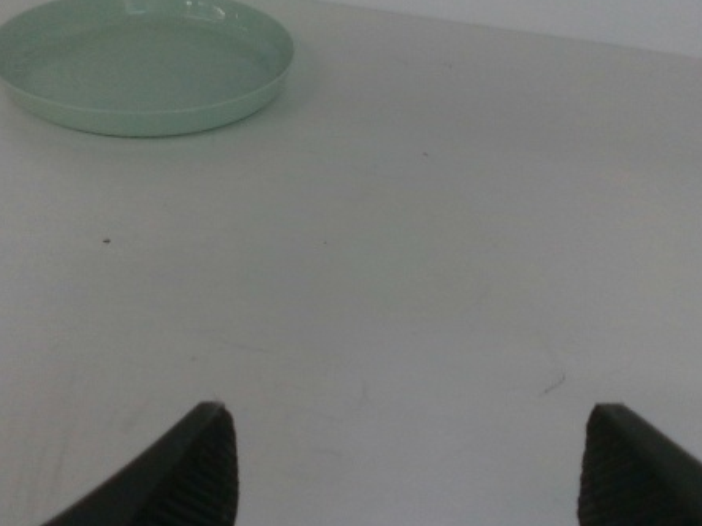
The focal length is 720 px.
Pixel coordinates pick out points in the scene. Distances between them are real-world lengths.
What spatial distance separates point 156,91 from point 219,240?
0.514 feet

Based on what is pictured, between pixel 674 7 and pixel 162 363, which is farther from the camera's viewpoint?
pixel 674 7

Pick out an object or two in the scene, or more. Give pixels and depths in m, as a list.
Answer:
- green bowl (143,59): 0.488 m

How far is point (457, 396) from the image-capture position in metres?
0.28

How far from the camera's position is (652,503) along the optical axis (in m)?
0.09

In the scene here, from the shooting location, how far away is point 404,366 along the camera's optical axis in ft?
0.96

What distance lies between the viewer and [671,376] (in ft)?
0.98

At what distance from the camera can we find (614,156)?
44.3 centimetres

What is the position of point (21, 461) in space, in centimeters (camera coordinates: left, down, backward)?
(11.1, 6.7, -24.8)

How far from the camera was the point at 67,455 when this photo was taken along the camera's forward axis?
0.25 m

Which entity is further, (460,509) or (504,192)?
(504,192)

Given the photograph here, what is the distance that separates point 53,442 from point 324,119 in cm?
26.2

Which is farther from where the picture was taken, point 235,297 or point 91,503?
point 235,297

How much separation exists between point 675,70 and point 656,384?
35.5 centimetres

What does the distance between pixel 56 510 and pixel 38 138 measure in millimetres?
237

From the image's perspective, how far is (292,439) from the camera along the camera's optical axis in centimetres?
26.3

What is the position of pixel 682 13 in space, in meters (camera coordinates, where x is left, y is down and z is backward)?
(-0.265, -0.200, -0.567)

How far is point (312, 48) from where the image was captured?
533 mm
